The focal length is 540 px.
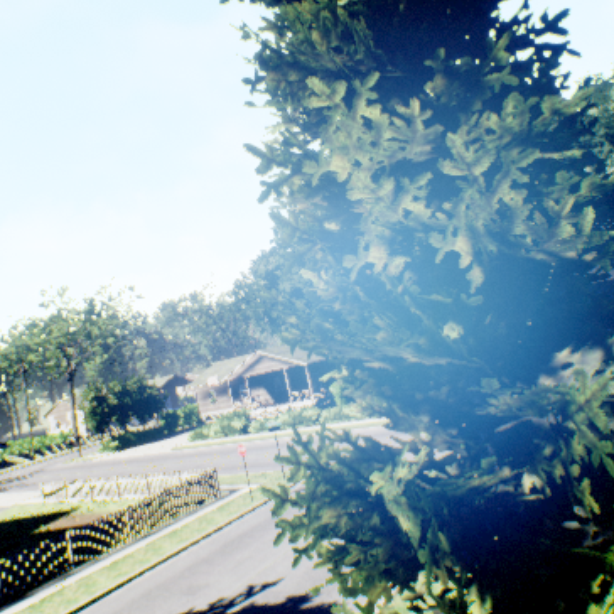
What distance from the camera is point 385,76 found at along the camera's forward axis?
298 inches

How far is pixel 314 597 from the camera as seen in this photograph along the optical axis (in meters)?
13.5

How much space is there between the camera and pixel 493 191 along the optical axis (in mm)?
5948

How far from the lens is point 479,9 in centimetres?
766

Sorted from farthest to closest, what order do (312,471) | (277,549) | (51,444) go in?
(51,444) → (277,549) → (312,471)

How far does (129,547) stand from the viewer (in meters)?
20.6

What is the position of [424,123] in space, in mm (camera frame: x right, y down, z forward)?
(1839, -2915, 8351)

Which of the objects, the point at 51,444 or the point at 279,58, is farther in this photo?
the point at 51,444

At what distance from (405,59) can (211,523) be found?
18746 mm

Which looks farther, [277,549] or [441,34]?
[277,549]

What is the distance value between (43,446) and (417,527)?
259 ft

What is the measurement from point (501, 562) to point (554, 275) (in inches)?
136

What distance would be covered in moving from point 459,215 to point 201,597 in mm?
13034

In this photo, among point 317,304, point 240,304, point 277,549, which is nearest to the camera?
point 317,304

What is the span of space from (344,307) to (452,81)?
3.45 metres

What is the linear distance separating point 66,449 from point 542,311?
73.8 m

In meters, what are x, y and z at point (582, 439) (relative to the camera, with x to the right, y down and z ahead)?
(2.57, 1.20, 5.39)

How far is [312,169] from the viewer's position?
22.5 ft

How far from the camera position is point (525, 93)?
297 inches

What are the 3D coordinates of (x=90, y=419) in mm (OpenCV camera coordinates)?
(-22451, 11283, 56101)

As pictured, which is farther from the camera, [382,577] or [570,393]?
[382,577]

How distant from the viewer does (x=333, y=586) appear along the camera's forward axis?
549 inches

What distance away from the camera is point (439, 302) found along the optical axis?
7.00 metres
